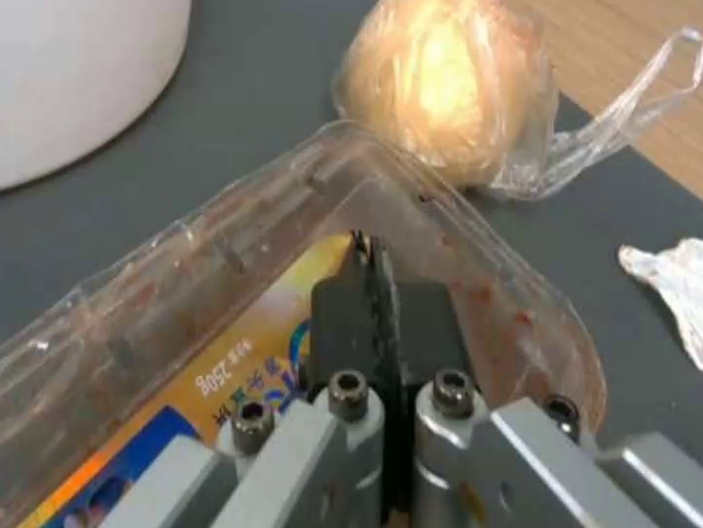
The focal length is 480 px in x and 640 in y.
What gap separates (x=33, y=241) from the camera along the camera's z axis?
160mm

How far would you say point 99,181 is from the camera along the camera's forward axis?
0.589 ft

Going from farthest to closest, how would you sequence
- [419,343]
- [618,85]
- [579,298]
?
1. [618,85]
2. [579,298]
3. [419,343]

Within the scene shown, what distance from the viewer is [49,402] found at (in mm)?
135

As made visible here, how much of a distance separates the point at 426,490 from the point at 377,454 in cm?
1.1

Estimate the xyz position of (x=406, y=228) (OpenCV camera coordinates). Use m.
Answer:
(0.021, -0.011, 0.190)

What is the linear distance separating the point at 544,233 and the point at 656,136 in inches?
4.68

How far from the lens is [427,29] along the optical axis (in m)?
0.179

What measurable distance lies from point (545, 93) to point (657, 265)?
0.078m

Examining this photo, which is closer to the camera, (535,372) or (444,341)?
(444,341)

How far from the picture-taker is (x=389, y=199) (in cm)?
19.6

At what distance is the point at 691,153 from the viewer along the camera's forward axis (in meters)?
0.278

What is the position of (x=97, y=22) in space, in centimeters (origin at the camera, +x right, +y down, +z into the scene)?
(-8.3, -5.9, 15.2)

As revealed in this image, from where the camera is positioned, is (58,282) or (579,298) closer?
(58,282)

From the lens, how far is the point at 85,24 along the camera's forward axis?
149 millimetres

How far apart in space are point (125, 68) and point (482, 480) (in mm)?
163

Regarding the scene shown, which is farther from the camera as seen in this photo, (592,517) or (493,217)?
(493,217)

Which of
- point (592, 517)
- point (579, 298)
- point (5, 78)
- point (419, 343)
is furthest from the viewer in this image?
point (579, 298)

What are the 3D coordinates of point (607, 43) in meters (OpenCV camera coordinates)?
(0.174, -0.113, 0.333)

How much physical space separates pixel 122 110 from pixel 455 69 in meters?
0.129

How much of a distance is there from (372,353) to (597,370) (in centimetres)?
11.4

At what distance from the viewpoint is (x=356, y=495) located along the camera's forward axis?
91 mm

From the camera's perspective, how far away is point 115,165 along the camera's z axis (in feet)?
0.607
